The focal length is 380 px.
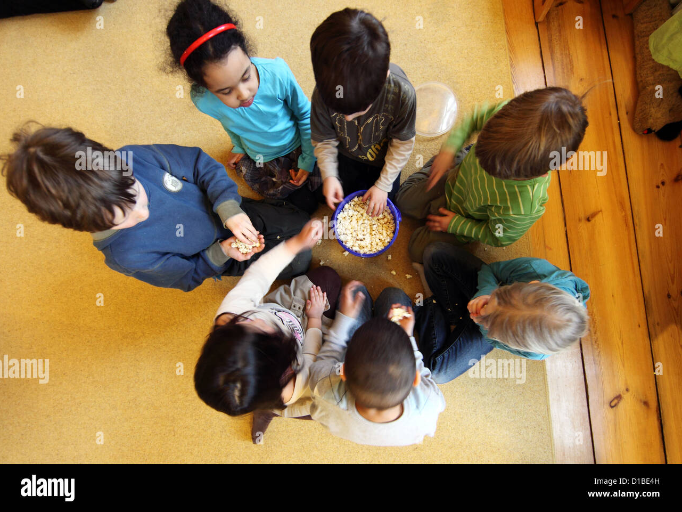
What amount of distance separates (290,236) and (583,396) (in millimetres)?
1272

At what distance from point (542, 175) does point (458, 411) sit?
3.15ft

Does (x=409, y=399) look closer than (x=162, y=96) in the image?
Yes

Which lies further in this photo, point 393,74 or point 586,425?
point 586,425

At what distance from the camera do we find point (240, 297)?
1173 mm

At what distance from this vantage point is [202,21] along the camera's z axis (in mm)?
870

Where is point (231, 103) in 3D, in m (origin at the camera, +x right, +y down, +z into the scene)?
(-0.29, -0.41, 1.03)

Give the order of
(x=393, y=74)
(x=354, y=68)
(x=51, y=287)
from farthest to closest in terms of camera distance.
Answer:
(x=51, y=287) → (x=393, y=74) → (x=354, y=68)

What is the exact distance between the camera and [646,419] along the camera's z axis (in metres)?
1.44

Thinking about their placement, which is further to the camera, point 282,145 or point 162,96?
point 162,96

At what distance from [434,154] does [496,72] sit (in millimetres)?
444

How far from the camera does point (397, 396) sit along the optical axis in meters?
0.92

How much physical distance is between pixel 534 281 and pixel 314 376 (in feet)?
2.37

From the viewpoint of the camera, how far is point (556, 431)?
146 cm

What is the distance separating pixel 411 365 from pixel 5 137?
2011 millimetres

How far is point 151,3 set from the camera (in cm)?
174

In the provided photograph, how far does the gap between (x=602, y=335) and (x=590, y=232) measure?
40cm

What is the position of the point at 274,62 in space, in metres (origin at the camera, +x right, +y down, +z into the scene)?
(-0.20, -0.59, 1.17)

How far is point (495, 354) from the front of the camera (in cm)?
151

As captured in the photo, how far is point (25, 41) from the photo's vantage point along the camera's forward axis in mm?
1773

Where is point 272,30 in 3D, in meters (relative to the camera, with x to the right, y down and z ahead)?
(-0.30, -0.99, 1.70)

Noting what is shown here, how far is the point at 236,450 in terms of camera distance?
1.52 meters

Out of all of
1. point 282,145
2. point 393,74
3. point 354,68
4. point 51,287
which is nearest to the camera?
point 354,68
